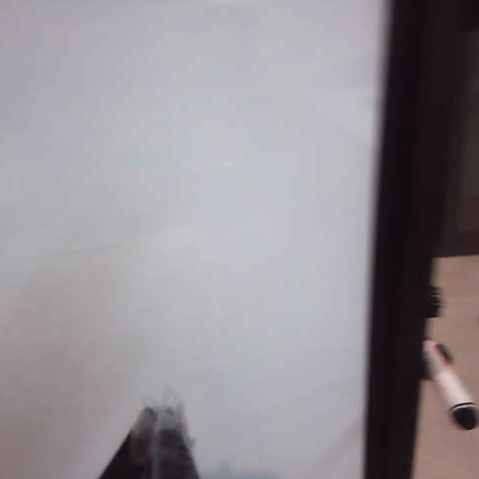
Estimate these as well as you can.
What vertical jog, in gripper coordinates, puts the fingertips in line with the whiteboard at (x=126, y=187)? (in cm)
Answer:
5 centimetres down
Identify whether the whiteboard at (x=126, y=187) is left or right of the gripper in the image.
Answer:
left
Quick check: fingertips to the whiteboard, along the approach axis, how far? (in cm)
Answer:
21 centimetres
